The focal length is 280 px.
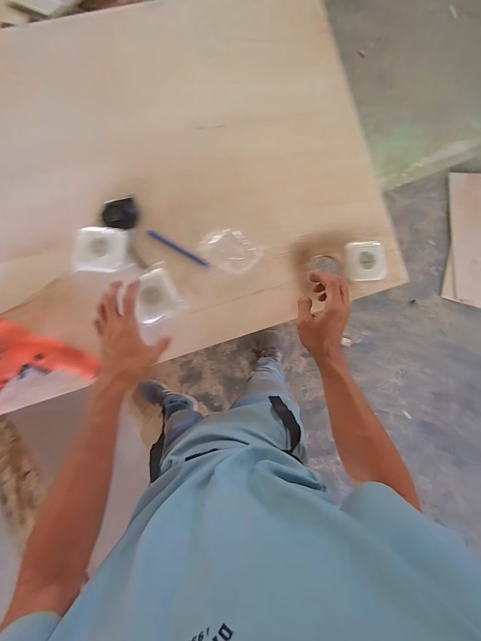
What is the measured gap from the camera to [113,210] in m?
0.514

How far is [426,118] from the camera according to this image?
4.815ft

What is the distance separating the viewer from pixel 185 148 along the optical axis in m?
0.574

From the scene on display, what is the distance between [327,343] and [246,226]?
374mm

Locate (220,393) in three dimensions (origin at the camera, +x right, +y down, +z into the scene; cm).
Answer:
(-9.6, 35.4, 133.9)

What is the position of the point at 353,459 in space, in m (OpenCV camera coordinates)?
(0.169, 0.208, 0.413)

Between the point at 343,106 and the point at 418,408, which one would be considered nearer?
the point at 343,106

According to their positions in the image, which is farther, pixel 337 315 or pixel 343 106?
pixel 343 106

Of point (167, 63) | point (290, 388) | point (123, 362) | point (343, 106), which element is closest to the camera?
point (123, 362)

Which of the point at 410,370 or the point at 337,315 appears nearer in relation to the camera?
the point at 337,315

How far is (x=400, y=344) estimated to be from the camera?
4.651ft

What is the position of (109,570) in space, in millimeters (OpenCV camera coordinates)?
(-156, 297, 327)

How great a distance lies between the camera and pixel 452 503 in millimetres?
1413

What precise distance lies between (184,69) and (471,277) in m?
1.652

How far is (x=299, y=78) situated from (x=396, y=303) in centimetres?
115.8

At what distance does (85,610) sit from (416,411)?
1.566 metres

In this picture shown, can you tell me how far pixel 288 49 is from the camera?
0.544 m

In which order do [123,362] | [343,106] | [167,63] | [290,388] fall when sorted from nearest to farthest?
[123,362] < [167,63] < [343,106] < [290,388]

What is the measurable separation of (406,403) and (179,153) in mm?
1498

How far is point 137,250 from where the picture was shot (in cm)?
51.7

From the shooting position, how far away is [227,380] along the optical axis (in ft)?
4.423

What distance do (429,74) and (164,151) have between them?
1.683m

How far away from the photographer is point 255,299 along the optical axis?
0.557 m
